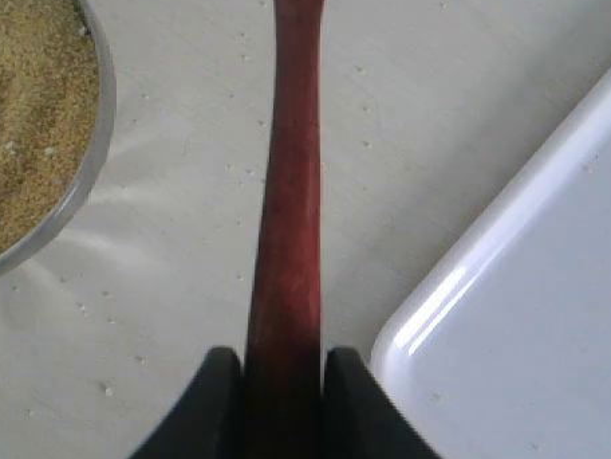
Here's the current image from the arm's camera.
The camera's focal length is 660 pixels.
measured depth of the spoon near (286, 235): 4.4 inches.
measured depth of pixel (19, 446): 10.5 inches.
measured depth of pixel (121, 94): 11.3 inches.
